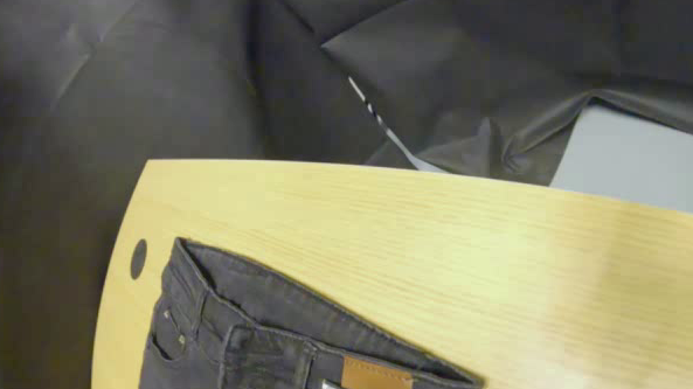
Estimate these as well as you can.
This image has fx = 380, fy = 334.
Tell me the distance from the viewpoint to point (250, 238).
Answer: The camera is 270 mm from point (250, 238).
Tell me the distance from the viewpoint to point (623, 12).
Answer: The camera is 509 mm from point (623, 12).
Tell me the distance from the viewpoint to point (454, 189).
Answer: The camera is 180 mm from point (454, 189).
